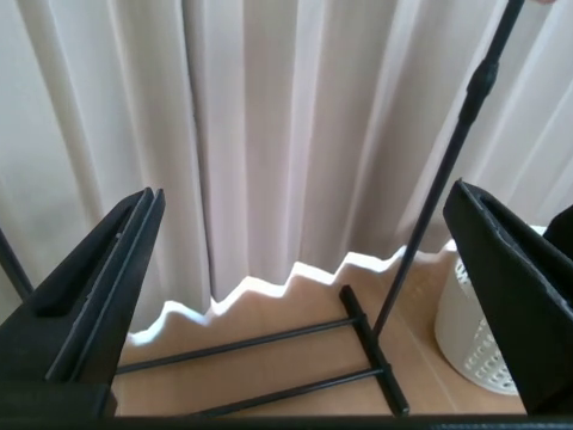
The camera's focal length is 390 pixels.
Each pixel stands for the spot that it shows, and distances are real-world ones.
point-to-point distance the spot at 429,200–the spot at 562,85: 0.611m.
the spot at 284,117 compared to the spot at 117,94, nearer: The spot at 117,94.
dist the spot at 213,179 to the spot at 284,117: 0.215m.
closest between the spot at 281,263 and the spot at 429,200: The spot at 429,200.
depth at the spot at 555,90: 1.061m.
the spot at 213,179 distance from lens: 0.901m.
